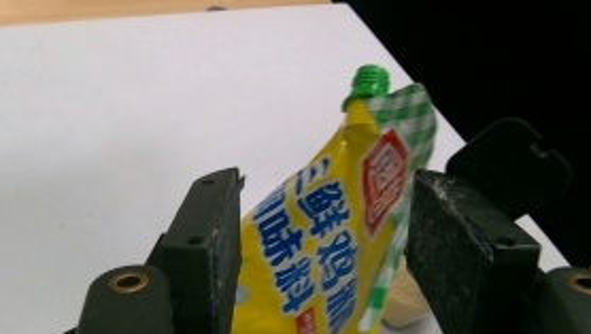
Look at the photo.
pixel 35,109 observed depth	0.310 meters
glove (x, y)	glove not visible
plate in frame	no
